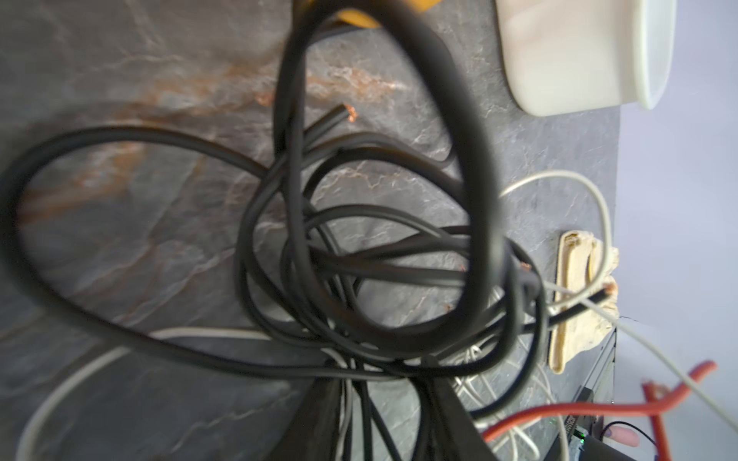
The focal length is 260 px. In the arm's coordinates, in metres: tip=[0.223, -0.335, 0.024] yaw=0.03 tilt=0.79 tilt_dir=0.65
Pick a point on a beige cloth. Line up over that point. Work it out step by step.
Beige cloth: pixel (580, 333)
Spot straight below the gripper: (363, 370)
Offset right in the picture ≈ 0.315 m
Offset up in the picture ≈ -0.073 m, after correcting for the viewing angle (in raw pixels, the point is above the landing spot)
Picture right, in the arm's axes = (cos(yaw), sin(yaw)) = (cos(0.03), sin(0.03)) = (1.000, 0.030)
Picture up, in the arm's axes = (-sin(yaw), cos(yaw)) = (-0.030, 1.000)
Move = offset right × picture right + offset up × picture up = 0.315 × (1.000, 0.030) + (-0.073) × (-0.030, 1.000) = (0.317, -0.064) m
Goal = tip + move = (0.223, -0.335) + (0.317, -0.064) = (0.540, -0.399) m
Length of the move = √(0.317² + (-0.064)²) = 0.323 m
Lined up to begin with (within 0.02 m)? 0.323 ≥ 0.02, so no
